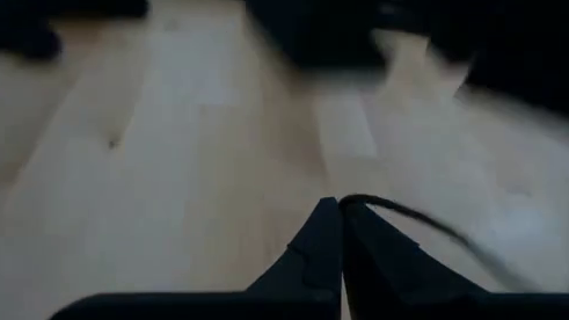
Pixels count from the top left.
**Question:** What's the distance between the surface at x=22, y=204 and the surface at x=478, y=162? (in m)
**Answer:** About 0.304 m.

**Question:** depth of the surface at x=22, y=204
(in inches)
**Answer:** About 7.6 in.

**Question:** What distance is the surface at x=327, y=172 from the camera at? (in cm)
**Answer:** About 25.3 cm.

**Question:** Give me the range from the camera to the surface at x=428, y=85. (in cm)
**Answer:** About 36.8 cm.

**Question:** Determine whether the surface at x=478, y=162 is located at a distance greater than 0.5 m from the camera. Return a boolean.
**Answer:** False

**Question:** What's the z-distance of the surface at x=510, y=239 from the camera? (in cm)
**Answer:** About 24.4 cm.

